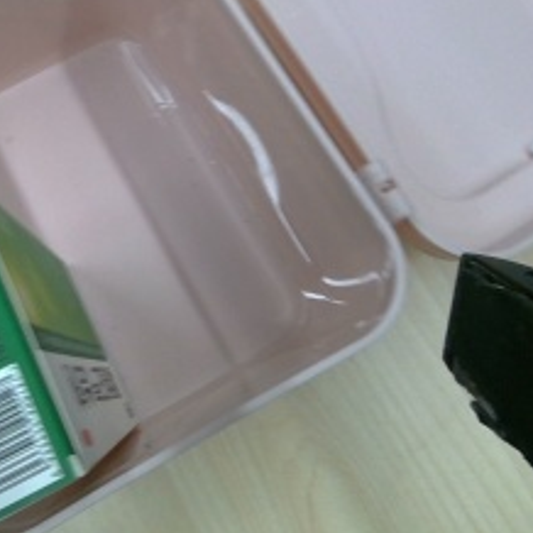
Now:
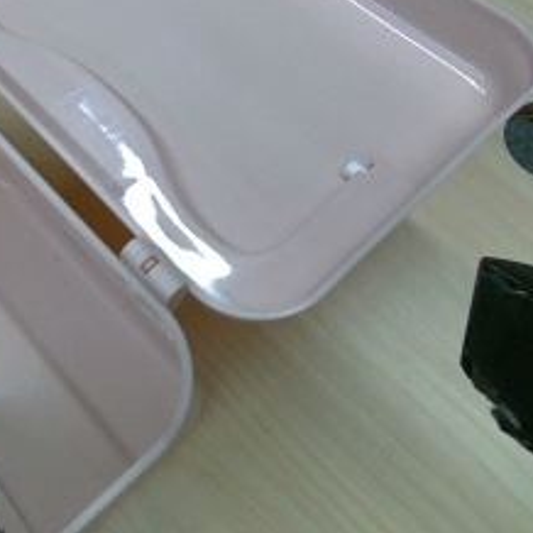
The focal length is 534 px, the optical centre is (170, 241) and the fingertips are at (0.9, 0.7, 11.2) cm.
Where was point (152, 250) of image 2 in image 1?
[389, 175]
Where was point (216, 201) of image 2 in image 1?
[412, 144]
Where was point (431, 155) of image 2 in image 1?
out of view
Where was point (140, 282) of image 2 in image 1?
[372, 199]
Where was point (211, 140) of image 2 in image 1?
[416, 87]
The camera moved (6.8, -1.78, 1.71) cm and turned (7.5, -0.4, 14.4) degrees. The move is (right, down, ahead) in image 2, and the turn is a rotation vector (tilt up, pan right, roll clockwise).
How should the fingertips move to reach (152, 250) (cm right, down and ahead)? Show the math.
Match in image 1: (389, 175)
Lens distortion: small
With the camera's turn undone = (389, 175) rotated by (-7.5, 0.4, -14.4) degrees = (376, 192)
Shift in x = 376 − 152 = 224 px
Pixels from centre = 376 − 170 = 206 px
Depth = (focal length × move right − pixels from centre × move ahead) ÷ shift = (534 × 6.8 − 206 × 1.71) ÷ 224 = (3631.2 − 352.26) ÷ 224 = 3278.94 ÷ 224 = 14.6 cm
Right of the camera = (x − centre x) × depth ÷ focal length = (152 − 170) × 14.6 ÷ 534 = -0.5 cm
Down from the camera = (y − centre y) × depth ÷ focal length = (250 − 241) × 14.6 ÷ 534 = 0.2 cm
From the fingertips = (right, down, depth) − fingertips = (-0.5, 0.2, 14.6) − (0.9, 0.7, 11.2) = (-1.4, -0.5, 3.4) cm
Between the fingers? no
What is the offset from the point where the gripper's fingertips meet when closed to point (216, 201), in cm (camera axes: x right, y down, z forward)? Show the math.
Match in image 1: (412, 144)
Lens distortion: small
With the camera's turn undone = (412, 144) rotated by (-7.5, 0.4, -14.4) degrees = (389, 158)
Shift in x = 389 − 216 = 173 px
Pixels from centre = 389 − 170 = 219 px
Depth = (focal length × move right − pixels from centre × move ahead) ÷ shift = (534 × 6.8 − 219 × 1.71) ÷ 173 = (3631.2 − 374.49) ÷ 173 = 3256.71 ÷ 173 = 18.8 cm
Right of the camera = (x − centre x) × depth ÷ focal length = (216 − 170) × 18.8 ÷ 534 = 1.6 cm
Down from the camera = (y − centre y) × depth ÷ focal length = (201 − 241) × 18.8 ÷ 534 = -1.4 cm
From the fingertips = (right, down, depth) − fingertips = (1.6, -1.4, 18.8) − (0.9, 0.7, 11.2) = (0.7, -2.1, 7.6) cm
Between the fingers? no
